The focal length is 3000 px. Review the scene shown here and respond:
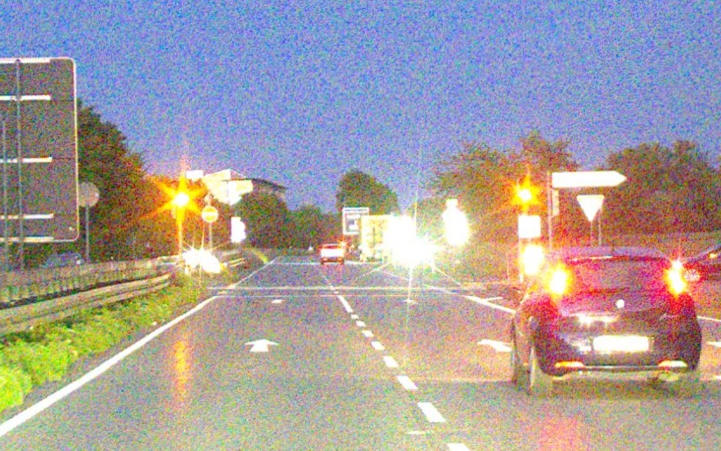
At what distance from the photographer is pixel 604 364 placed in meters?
28.5

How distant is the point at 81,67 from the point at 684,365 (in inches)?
1056

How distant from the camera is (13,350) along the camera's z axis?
1183 inches

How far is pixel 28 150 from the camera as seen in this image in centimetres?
5372

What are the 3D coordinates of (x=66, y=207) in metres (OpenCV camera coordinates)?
(-5.29, -0.31, 53.78)

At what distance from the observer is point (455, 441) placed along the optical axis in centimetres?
2348

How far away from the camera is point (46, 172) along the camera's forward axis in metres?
53.8

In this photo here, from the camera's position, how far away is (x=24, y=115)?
176ft

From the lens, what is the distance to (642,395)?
30269 mm

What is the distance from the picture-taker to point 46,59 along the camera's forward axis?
53.8 metres

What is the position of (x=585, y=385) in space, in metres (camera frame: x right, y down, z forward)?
(2.17, 1.53, 28.95)

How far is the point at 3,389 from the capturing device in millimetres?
25809

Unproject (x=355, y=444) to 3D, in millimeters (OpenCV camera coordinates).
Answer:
(-37, 1670, 22975)
